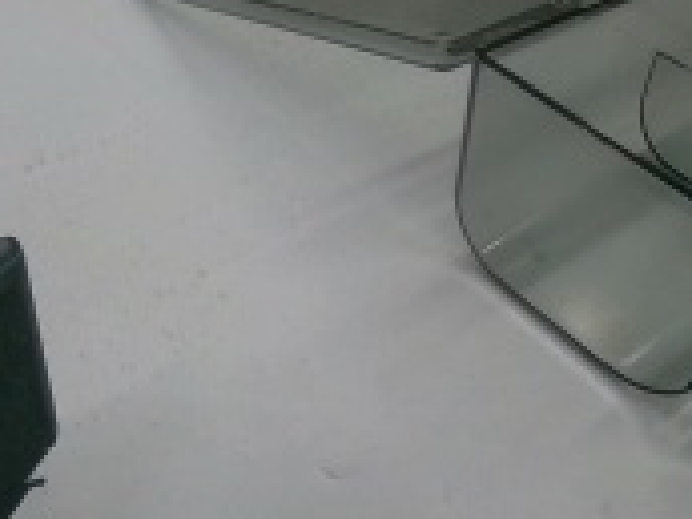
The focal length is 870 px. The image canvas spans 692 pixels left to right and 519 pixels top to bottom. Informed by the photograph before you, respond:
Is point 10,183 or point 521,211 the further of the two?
point 10,183

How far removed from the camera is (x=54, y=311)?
0.527 ft

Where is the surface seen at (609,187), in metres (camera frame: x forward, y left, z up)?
(0.138, -0.043, 0.012)

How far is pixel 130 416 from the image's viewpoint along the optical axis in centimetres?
14.6

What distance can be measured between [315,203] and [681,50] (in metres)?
0.09

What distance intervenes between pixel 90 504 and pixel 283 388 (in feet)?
0.12

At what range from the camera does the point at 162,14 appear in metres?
0.23

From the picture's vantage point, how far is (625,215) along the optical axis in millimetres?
137

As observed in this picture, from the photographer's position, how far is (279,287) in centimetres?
16.8

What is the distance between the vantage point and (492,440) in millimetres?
146

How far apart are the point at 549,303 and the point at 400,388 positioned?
1.33 inches

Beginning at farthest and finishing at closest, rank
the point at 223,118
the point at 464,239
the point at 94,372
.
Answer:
the point at 223,118, the point at 464,239, the point at 94,372

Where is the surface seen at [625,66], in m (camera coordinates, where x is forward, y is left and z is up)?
(0.185, -0.060, 0.041)

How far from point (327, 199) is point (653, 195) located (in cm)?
7.6

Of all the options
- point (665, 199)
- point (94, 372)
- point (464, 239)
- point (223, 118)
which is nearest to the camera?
point (665, 199)

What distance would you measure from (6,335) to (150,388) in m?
0.07

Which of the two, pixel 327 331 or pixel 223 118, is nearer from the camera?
pixel 327 331

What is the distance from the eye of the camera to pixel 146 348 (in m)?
0.16

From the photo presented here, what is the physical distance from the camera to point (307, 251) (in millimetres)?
175

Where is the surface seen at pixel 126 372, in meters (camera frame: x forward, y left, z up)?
(0.152, 0.037, -0.020)

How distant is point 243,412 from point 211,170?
0.06 metres

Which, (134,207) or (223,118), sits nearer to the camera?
(134,207)

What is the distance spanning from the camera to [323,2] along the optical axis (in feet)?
0.79
